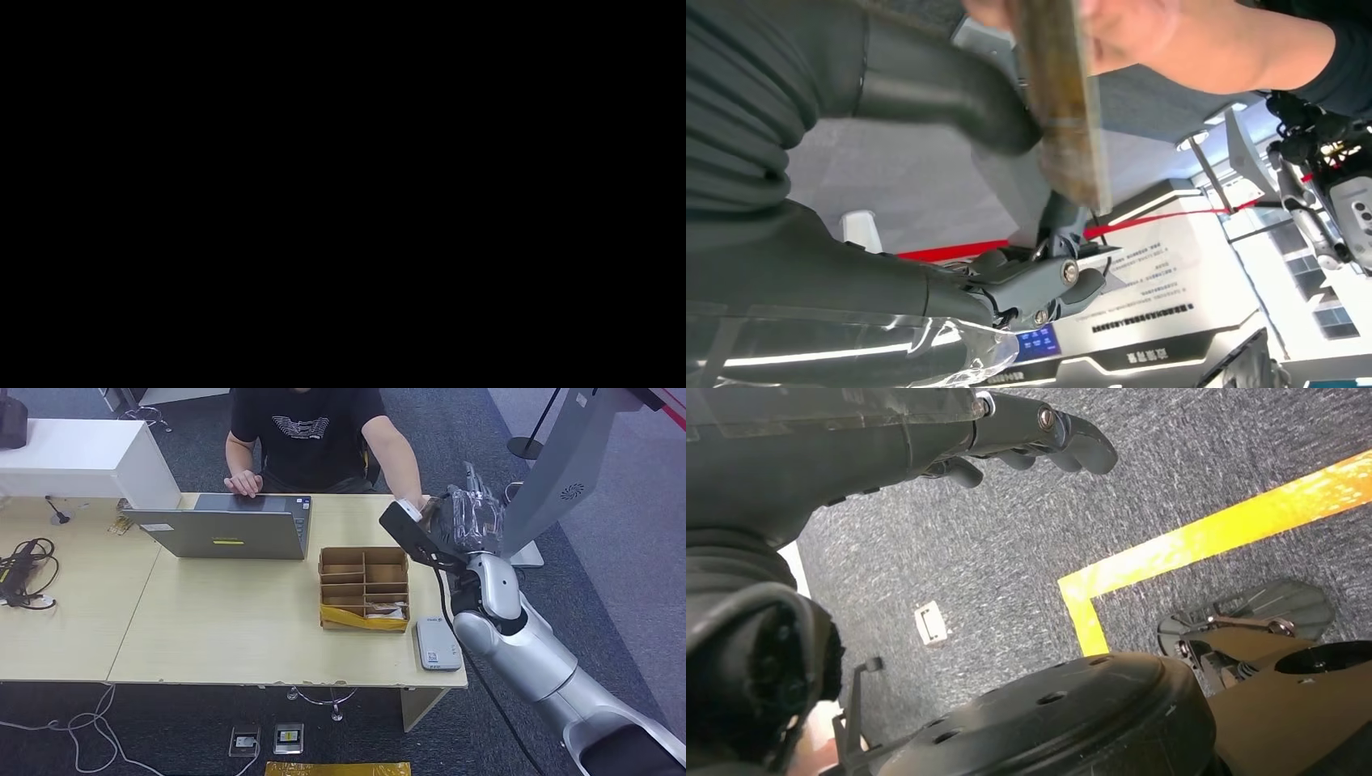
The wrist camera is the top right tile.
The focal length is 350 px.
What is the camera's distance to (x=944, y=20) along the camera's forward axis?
1.18 m

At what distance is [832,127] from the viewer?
153.6 cm

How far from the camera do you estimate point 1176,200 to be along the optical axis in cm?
338.0
